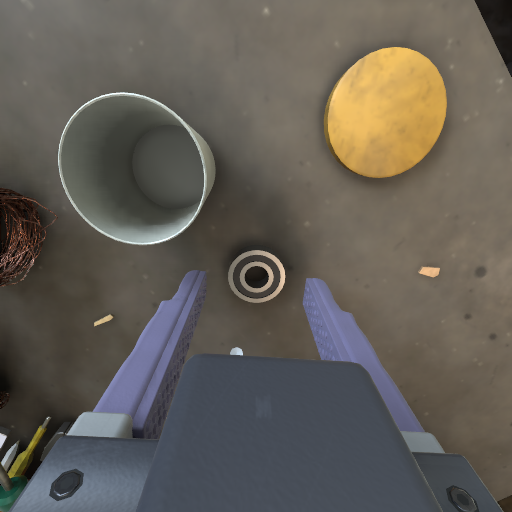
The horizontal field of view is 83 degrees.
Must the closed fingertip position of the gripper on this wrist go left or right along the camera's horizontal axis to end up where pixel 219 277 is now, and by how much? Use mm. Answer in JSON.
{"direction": "left", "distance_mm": 24}

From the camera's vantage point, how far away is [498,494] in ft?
0.855

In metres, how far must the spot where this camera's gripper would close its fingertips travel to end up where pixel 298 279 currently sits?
0.035

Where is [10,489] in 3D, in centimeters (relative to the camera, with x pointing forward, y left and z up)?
(20.7, 17.8, -16.9)

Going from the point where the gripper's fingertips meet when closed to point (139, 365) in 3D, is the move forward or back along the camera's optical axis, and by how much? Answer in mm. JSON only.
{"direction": "back", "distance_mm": 80}

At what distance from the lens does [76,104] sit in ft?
0.503

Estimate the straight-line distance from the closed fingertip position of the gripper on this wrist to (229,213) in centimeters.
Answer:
4.7

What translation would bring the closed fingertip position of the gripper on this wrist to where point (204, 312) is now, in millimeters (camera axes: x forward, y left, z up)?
(28, 35, -20)

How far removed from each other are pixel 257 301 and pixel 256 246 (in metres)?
0.035

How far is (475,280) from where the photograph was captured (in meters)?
0.189

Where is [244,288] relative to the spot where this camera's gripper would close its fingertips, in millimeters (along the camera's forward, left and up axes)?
(11, 7, -2)

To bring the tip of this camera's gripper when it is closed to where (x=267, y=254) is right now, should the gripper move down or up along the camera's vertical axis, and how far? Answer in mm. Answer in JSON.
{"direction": "up", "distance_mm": 19}

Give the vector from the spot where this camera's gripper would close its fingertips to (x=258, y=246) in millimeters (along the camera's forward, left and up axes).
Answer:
(9, -2, 24)

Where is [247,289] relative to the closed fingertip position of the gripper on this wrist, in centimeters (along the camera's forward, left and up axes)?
(1.0, 0.5, -0.2)

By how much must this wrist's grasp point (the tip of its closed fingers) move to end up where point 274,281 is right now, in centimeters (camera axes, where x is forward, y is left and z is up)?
(1.0, -1.2, 0.3)

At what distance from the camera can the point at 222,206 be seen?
172mm

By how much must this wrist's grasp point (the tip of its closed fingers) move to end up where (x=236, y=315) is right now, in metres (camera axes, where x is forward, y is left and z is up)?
(0.029, 0.013, -0.022)

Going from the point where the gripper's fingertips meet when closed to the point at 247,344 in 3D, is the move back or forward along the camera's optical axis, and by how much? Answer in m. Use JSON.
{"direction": "forward", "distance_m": 0.037}

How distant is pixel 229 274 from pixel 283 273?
3.3 centimetres

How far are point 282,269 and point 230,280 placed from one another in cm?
3.3
